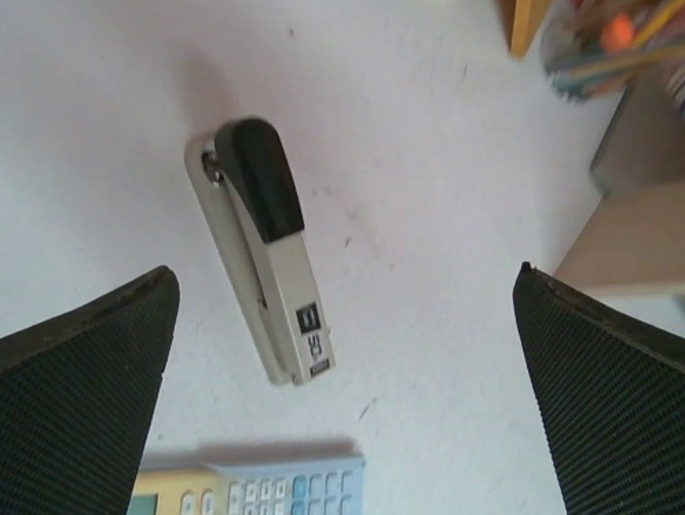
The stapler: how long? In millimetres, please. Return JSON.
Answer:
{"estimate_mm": 143}
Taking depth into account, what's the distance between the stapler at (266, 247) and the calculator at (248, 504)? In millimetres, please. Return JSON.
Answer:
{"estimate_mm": 134}
